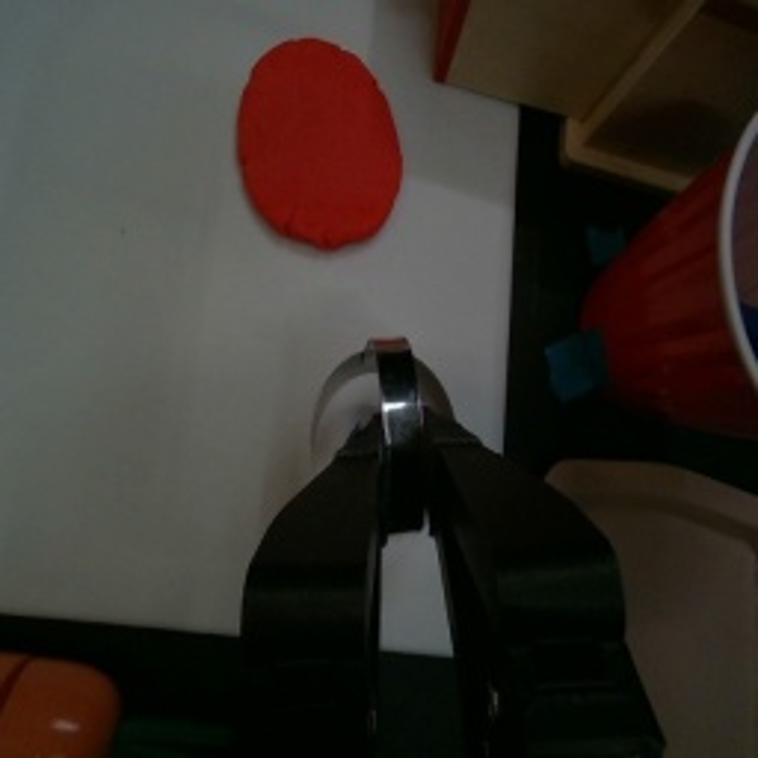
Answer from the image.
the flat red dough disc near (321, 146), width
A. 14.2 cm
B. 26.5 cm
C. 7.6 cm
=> C. 7.6 cm
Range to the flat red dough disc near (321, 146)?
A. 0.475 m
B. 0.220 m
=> B. 0.220 m
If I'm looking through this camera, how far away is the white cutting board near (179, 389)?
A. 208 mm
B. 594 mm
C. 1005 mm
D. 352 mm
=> A. 208 mm
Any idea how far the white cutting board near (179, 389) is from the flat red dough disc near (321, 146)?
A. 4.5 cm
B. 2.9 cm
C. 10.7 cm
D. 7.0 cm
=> C. 10.7 cm
